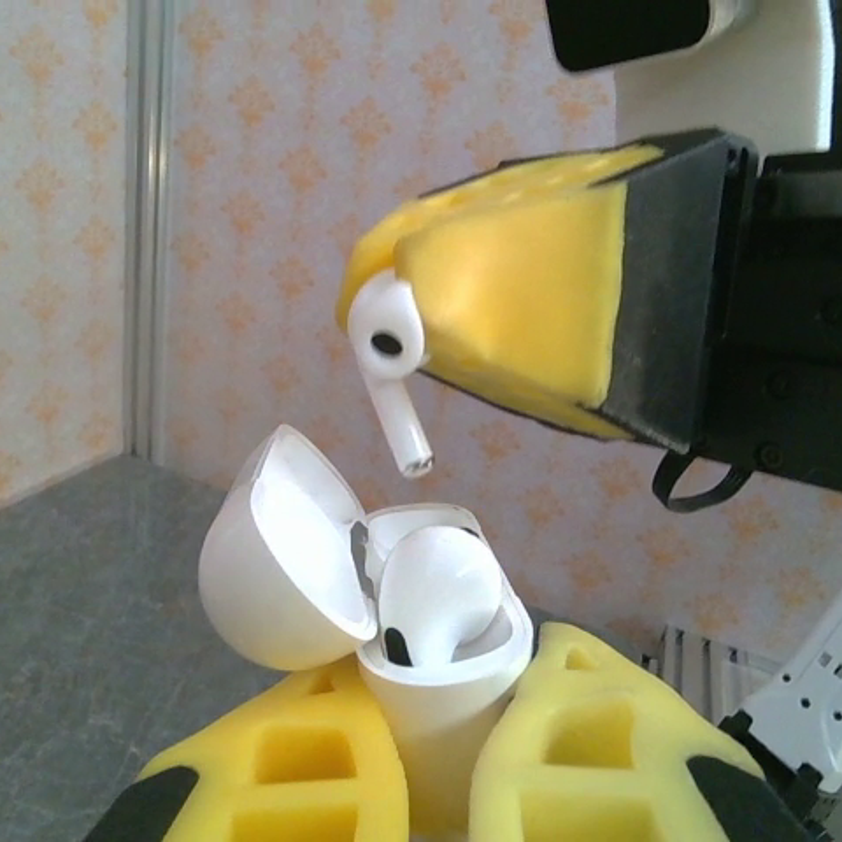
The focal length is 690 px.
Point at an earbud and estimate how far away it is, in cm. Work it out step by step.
Position in the image: (441, 577)
Endpoints: (379, 597), (502, 597)
Apparent size = 502 - 379 = 123 px
True size: about 1.5 cm
Distance = focal length * true size / apparent size = 690 * 1.5 / 123 = 8.4 cm
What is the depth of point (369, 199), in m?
0.754
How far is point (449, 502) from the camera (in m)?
0.837
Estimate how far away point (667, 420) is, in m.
0.128
